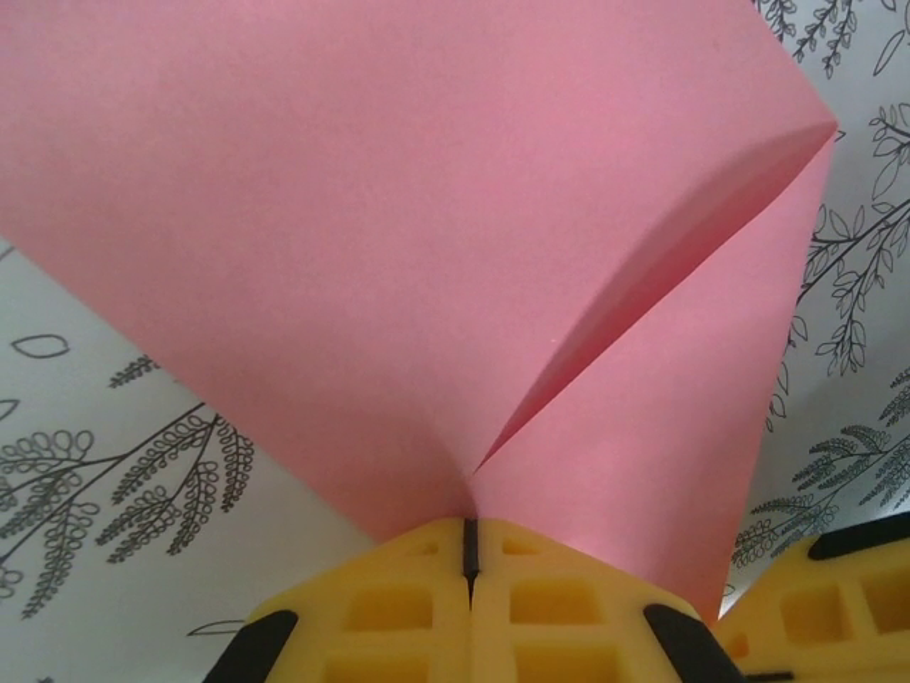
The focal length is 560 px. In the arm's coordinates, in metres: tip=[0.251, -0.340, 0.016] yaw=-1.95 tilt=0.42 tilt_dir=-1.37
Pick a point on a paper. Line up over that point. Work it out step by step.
Paper: pixel (374, 221)
Where the gripper would land: (467, 540)
Offset right in the image ≈ -0.013 m
Offset up in the image ≈ 0.054 m
Image right, in the arm's axes = (cos(yaw), sin(yaw)) = (cos(-1.95), sin(-1.95)) = (-0.370, -0.929)
Image up, in the arm's axes = (-sin(yaw), cos(yaw)) = (0.929, -0.370)
Move = offset right * image right + offset up * image up = -0.013 * (-0.370, -0.929) + 0.054 * (0.929, -0.370) = (0.055, -0.008) m
Target = tip + move = (0.251, -0.340) + (0.055, -0.008) = (0.306, -0.348) m
Length of the move = sqrt(0.055^2 + (-0.008)^2) = 0.056 m
Already lined up (within 0.02 m)? 0.056 >= 0.02, so no
